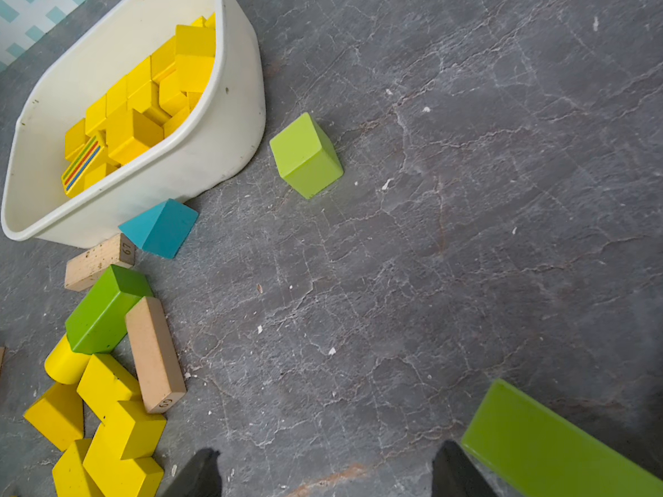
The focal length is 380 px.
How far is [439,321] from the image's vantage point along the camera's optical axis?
18.8 cm

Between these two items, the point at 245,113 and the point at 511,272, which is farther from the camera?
the point at 245,113

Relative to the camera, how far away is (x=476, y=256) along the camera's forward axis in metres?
0.190

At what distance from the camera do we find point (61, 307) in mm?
349

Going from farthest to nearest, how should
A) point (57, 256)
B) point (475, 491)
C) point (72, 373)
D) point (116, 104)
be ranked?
point (57, 256), point (116, 104), point (72, 373), point (475, 491)

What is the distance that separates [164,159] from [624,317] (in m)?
0.252

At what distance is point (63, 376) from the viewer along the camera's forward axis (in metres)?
0.282

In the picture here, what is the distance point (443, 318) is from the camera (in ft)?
0.617

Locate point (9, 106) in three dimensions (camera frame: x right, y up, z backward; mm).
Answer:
(-494, 202, -572)

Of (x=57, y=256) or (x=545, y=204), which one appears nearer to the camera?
(x=545, y=204)

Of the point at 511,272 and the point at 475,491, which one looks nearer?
the point at 475,491

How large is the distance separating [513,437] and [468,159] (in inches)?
5.10

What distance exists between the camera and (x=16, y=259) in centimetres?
41.8

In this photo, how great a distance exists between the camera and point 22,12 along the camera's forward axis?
593mm

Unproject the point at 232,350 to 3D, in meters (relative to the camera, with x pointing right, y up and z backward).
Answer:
(-0.064, -0.062, -0.242)

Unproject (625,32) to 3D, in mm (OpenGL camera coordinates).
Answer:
(142, 97, -190)

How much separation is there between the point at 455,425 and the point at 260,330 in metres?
0.123

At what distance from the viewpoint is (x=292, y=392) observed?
0.700 feet

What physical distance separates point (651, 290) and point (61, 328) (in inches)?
16.69

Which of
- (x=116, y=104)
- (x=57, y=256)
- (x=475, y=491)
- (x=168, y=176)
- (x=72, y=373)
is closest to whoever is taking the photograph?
(x=475, y=491)

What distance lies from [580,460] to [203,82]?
0.313 metres

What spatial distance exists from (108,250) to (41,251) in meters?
0.151

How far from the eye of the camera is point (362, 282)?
0.214m
